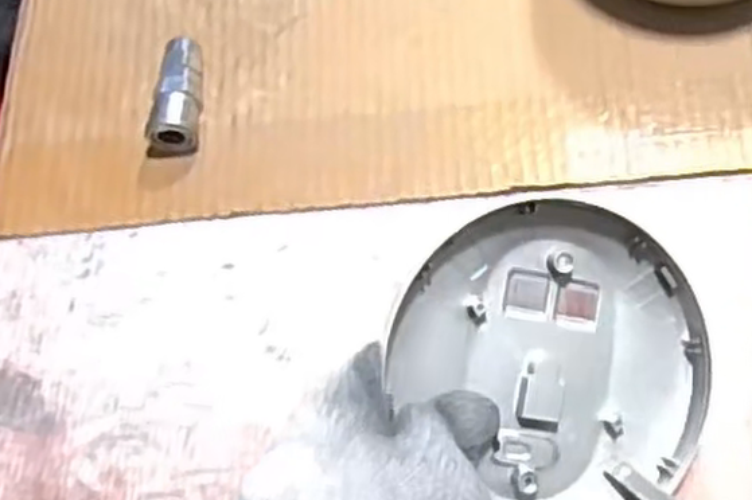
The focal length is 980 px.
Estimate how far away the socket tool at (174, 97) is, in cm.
48.2
